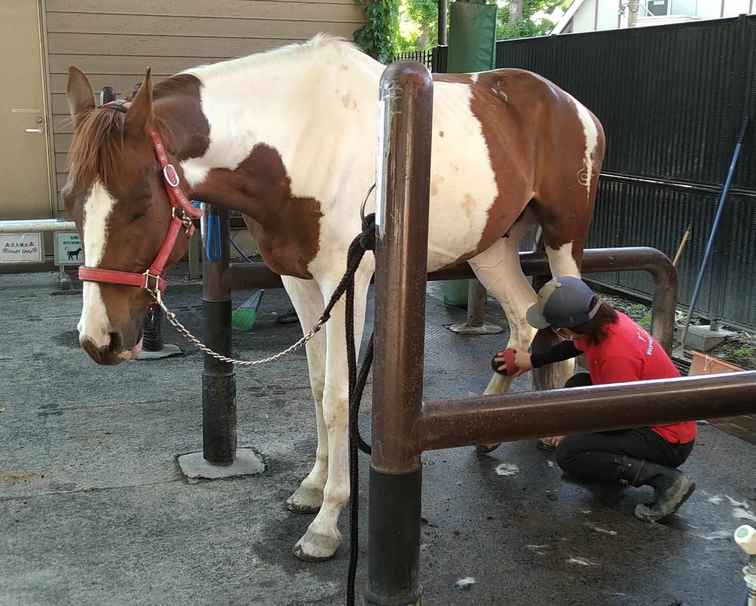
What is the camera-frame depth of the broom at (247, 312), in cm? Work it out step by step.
Opposite edges: (257, 290), (245, 330)
Actual span across the line of sight: about 33.6 cm
Span in the image = sqrt((257 - 245)^2 + (330 - 290)^2) = 42 px
Focal length: about 760 px
Distance = focal length * actual span / span in the image = 760 * 33.6 / 42 = 608.0 cm
